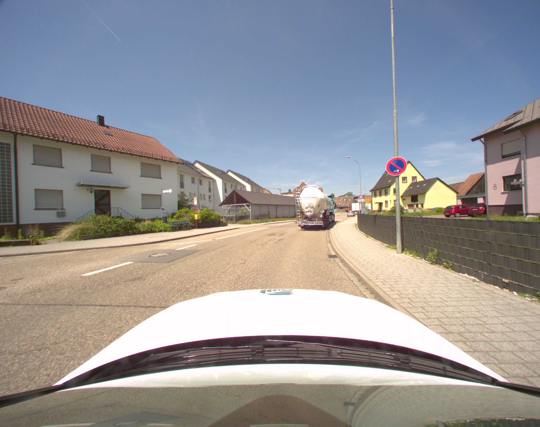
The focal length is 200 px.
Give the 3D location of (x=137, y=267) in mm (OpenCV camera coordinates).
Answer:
(-3913, 1567, 5815)

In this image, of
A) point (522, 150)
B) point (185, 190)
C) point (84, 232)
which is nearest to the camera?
point (84, 232)

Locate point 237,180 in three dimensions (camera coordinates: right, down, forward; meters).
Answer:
(-9.27, -7.84, 51.10)

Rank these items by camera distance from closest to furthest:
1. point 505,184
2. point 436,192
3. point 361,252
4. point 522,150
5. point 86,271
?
point 86,271, point 361,252, point 522,150, point 505,184, point 436,192

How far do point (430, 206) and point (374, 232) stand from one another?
40.2m

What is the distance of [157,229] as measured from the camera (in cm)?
1523

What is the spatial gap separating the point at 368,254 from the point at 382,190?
177ft

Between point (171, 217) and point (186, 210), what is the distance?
72.2 inches

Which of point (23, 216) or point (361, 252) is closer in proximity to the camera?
point (361, 252)

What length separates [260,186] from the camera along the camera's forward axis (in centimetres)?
6053

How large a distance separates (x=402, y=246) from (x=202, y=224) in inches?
665

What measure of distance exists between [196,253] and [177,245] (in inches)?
122

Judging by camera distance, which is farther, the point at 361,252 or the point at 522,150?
the point at 522,150

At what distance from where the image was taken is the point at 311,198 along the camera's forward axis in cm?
1677

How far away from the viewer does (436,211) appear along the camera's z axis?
99.6 ft

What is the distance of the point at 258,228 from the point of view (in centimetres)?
2035

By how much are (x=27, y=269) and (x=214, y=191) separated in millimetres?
36448

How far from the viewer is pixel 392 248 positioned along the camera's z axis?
729 cm

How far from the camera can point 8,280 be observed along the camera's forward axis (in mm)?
4750

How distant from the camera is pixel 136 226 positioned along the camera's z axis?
14.5 metres

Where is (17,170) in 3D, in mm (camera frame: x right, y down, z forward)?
(-15279, -2434, 12048)

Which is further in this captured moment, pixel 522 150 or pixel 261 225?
pixel 261 225

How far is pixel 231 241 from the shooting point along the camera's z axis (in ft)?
37.7
